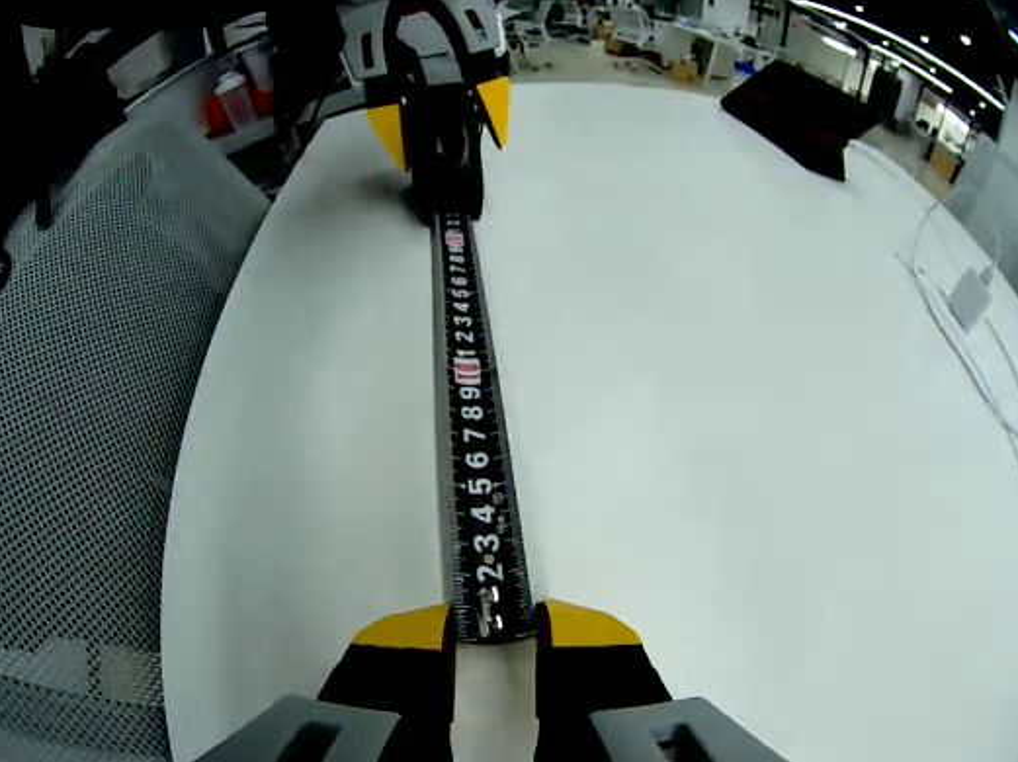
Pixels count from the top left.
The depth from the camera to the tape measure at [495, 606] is 116 millimeters.
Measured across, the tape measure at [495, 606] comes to 26 millimeters.
